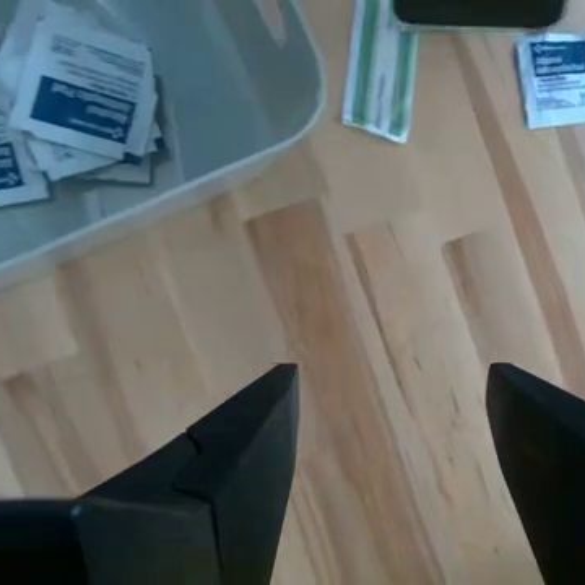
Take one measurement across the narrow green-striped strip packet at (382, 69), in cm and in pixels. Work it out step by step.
True span ≈ 3.5 cm
Edges: (349, 66), (415, 73)
Span in pixels = √((415 - 349)² + (73 - 66)²) = 66 px
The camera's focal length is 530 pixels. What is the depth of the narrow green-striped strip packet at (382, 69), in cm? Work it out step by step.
Depth = focal length × true span / span in pixels = 530 × 3.5 / 66 = 28.1 cm
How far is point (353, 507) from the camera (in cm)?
26.4
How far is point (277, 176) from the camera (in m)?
0.255
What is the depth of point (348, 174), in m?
0.264
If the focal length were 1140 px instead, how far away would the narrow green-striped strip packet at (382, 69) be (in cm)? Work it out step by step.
Depth = focal length × true span / span in pixels = 1140 × 3.5 / 66 = 60.5 cm
